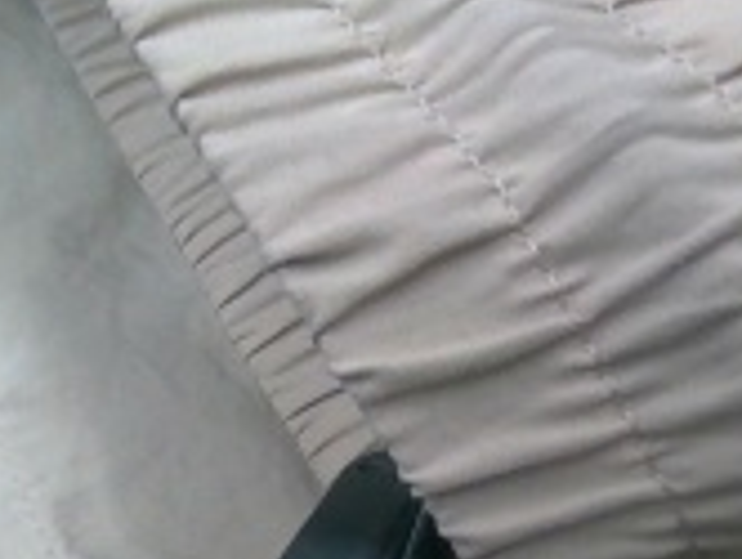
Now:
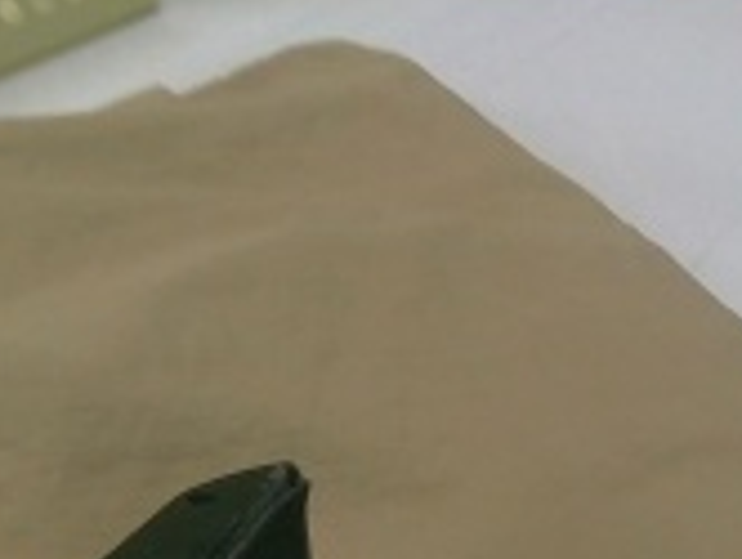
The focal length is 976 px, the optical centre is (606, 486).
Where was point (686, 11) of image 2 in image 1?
out of view
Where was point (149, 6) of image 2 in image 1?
out of view
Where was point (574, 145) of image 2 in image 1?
out of view
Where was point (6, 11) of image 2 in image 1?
out of view
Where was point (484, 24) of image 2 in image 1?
out of view
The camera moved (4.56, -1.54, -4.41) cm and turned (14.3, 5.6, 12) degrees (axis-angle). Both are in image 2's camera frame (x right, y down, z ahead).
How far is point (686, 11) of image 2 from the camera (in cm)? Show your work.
Match in image 1: out of view, so can't triangulate
Depth: about 40.5 cm
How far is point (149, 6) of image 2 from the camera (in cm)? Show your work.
Match in image 1: out of view, so can't triangulate
Depth: about 44.3 cm
